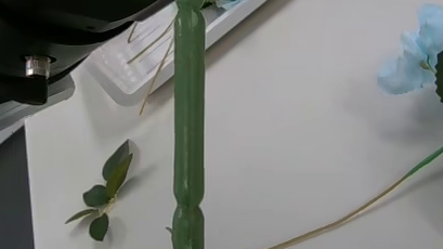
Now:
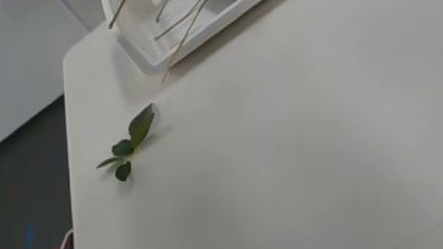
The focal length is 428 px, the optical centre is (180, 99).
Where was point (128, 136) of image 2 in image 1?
[102, 182]
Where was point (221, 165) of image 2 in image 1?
[221, 216]
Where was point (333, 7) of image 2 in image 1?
[335, 18]
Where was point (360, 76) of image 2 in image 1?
[384, 99]
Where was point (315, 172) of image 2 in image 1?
[347, 226]
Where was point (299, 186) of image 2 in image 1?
[328, 246]
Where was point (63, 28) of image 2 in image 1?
hidden
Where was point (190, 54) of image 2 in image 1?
[169, 79]
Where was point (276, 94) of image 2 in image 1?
[281, 125]
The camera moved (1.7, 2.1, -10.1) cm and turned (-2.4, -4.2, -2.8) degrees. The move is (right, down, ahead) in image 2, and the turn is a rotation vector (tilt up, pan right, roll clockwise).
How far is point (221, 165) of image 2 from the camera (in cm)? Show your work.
In image 1: (221, 216)
Lens distortion: small
With the camera's turn undone = (221, 216) rotated by (2.4, 4.2, 2.8) degrees = (247, 201)
Parallax in y = 201 - 165 = 36 px
Pixels from centre = 201 - 99 = 102 px
Depth = (focal length * move down - pixels from centre * move ahead) / parallax = (428 * 2.1 - 102 * (-10.1)) / 36 = (898.8 - (-1030.2)) / 36 = 1929 / 36 = 53.6 cm
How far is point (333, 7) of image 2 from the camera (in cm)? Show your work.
In image 1: (335, 18)
Lens distortion: small
With the camera's turn undone = (335, 18) rotated by (2.4, 4.2, 2.8) degrees = (377, 5)
Parallax in x = 377 - 333 = 44 px
Pixels from centre = 377 - 180 = 197 px
Depth = (focal length * move right - pixels from centre * move ahead) / parallax = (428 * 1.7 - 197 * (-10.1)) / 44 = (727.6 - (-1989.7)) / 44 = 2717.3 / 44 = 61.8 cm
